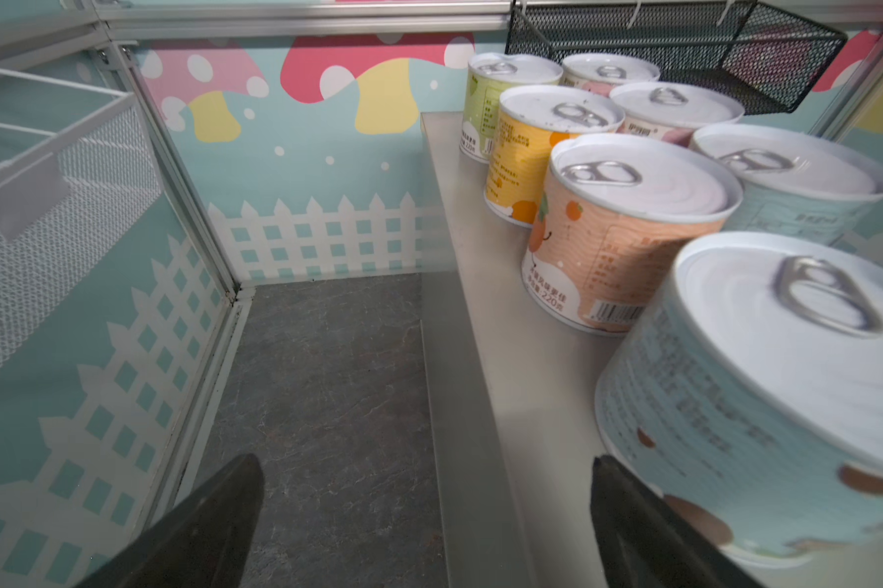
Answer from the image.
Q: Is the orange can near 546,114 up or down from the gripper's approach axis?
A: up
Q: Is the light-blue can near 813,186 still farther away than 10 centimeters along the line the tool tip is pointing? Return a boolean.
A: false
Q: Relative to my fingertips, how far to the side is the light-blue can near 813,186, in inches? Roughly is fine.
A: right by 7 inches
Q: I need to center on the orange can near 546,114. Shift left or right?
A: right
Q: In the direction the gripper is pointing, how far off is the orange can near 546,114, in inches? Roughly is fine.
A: 6 inches
